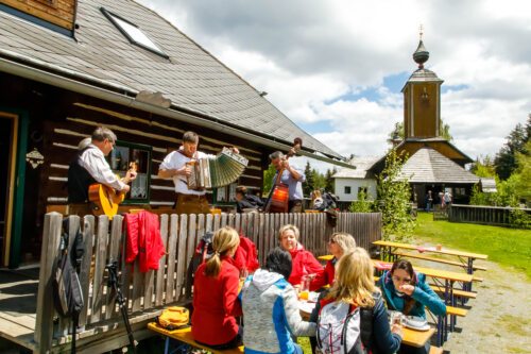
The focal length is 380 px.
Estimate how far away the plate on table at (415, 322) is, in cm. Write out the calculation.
Edges: (401, 320), (430, 326)
Physical size ~ 29.3 cm
Apparent size = sqrt((430 - 401)**2 + (326 - 320)**2) = 30 px
Depth = focal length * physical size / apparent size = 380 * 29.3 / 30 = 371.1 cm
